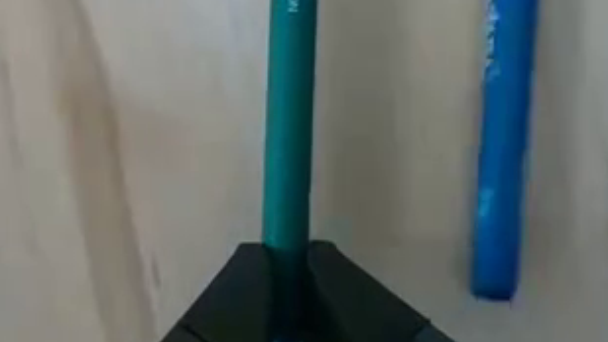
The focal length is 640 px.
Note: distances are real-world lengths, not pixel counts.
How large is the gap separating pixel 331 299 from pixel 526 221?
2.03 inches

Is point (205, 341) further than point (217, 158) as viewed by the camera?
No

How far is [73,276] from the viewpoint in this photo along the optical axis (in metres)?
0.116

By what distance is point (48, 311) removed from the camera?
116 millimetres

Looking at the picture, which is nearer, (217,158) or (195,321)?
(195,321)

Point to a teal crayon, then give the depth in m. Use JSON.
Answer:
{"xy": [290, 63], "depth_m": 0.100}

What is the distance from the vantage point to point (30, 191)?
0.116m

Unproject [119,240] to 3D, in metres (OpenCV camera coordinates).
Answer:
(-0.035, 0.013, 0.117)

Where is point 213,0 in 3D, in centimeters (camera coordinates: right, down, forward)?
(-1.7, -3.1, 11.6)

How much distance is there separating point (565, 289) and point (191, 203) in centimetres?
6.9

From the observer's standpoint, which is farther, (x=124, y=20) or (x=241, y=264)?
(x=124, y=20)

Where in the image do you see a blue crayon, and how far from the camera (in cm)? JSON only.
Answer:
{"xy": [506, 63], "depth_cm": 11.2}

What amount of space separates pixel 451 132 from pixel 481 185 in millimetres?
11

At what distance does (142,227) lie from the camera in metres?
0.117

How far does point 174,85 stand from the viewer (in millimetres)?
116

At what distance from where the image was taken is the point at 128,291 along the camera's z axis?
0.117m

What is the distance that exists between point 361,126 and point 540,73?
3.3 cm

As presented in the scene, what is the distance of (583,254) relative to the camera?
0.119 metres

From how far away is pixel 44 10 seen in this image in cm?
11.5
